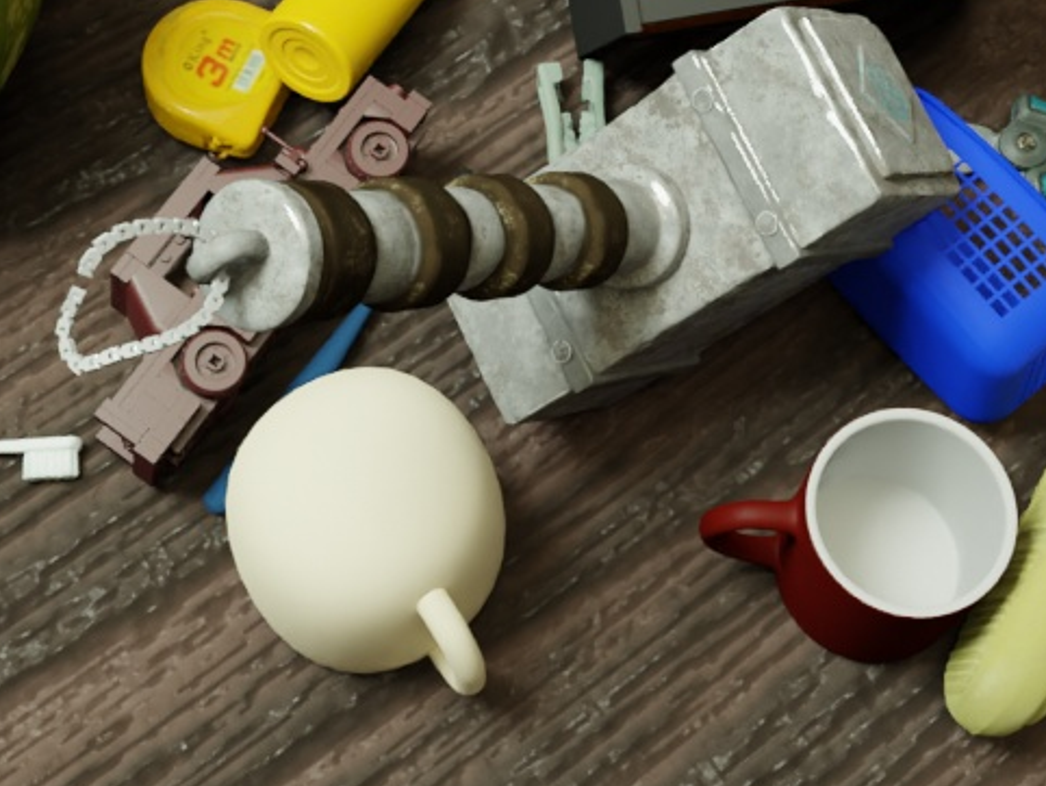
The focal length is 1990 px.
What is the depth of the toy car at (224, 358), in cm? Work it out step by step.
Edges: (379, 78), (103, 447)
Real span parallel to the image plane ≈ 17.4 cm
Span in the image = √((379 − 103)² + (447 − 78)²) = 461 px
Distance = focal length × real span / span in the image = 1990 × 17.4 / 461 = 75.1 cm
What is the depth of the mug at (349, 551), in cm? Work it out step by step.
Edges: (365, 366), (365, 673)
Real span parallel to the image plane ≈ 10.7 cm
Span in the image = 673 − 366 = 307 px
Distance = focal length × real span / span in the image = 1990 × 10.7 / 307 = 69.4 cm
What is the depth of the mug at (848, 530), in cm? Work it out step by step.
Edges: (782, 602), (1001, 464)
Real span parallel to the image plane ≈ 9.3 cm
Span in the image = √((1001 − 782)² + (602 − 464)²) = 259 px
Distance = focal length × real span / span in the image = 1990 × 9.3 / 259 = 71.5 cm
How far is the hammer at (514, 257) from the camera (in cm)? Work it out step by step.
Edges: (205, 320), (918, 97)
Real span parallel to the image plane ≈ 22.9 cm
Span in the image = √((918 − 205)² + (320 − 97)²) = 747 px
Distance = focal length × real span / span in the image = 1990 × 22.9 / 747 = 61.0 cm
